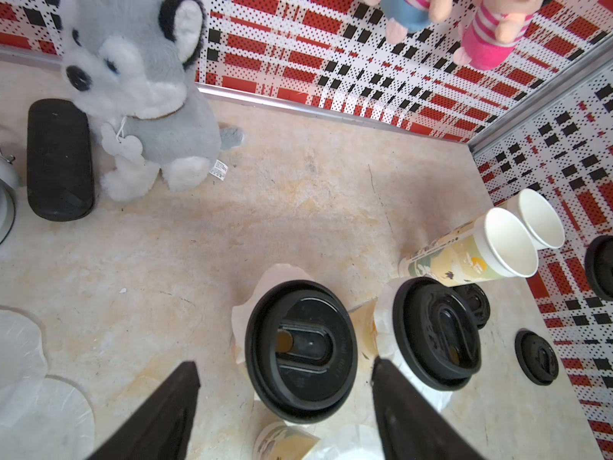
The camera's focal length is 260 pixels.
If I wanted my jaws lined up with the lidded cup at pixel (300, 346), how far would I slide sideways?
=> Right 1.2 centimetres
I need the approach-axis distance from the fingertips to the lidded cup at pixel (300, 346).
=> 6.2 centimetres
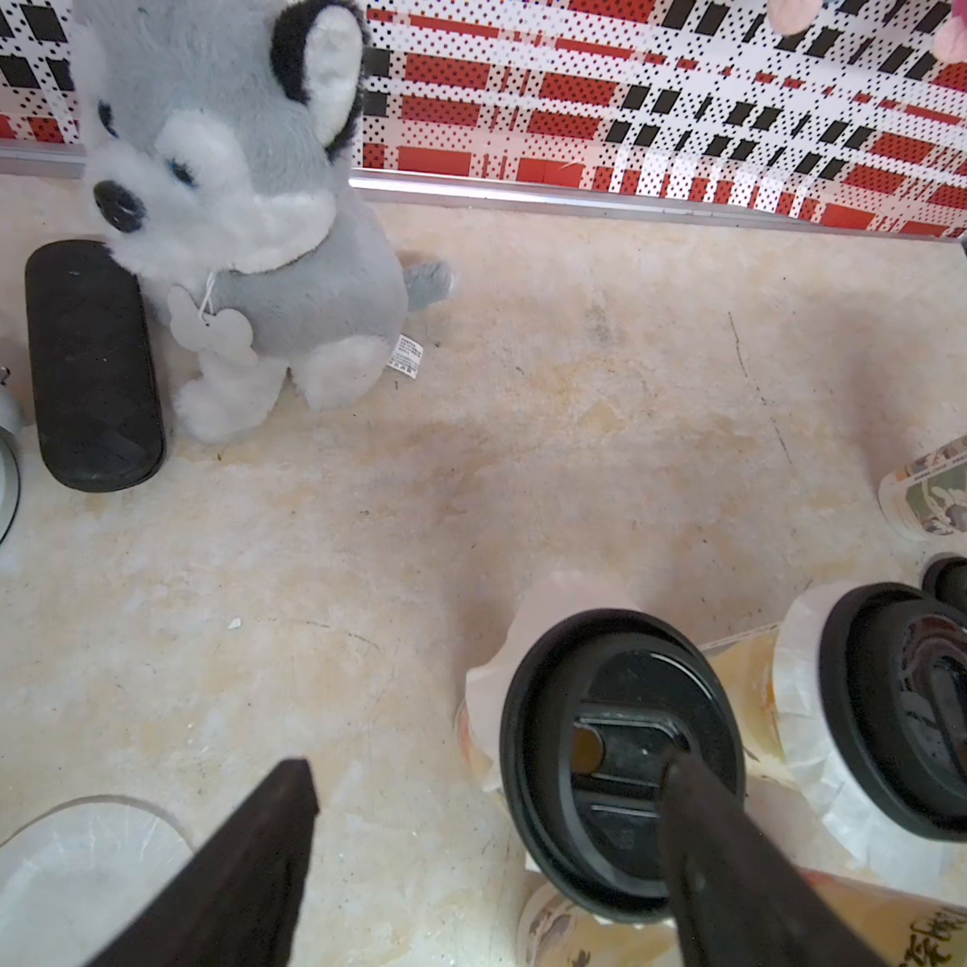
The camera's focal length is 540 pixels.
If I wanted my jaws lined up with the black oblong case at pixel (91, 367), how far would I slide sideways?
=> Left 23.2 centimetres
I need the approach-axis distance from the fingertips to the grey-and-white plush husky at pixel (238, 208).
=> 19.0 centimetres
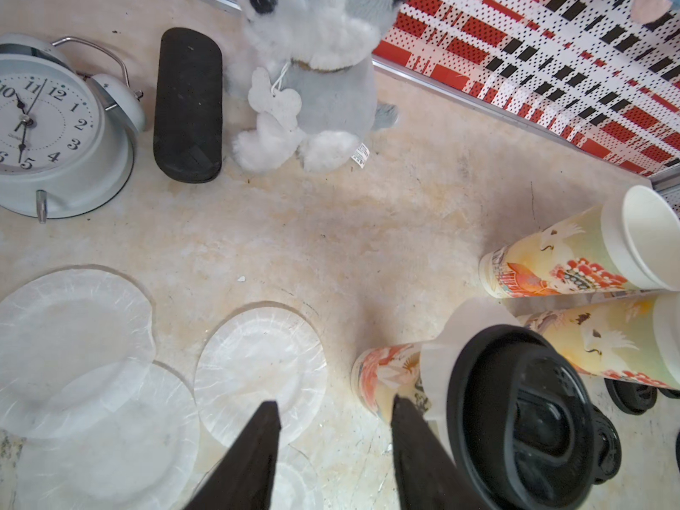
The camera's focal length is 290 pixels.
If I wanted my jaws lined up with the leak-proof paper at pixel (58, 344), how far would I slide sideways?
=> Left 22.1 centimetres
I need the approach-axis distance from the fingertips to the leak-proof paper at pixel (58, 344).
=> 11.1 centimetres
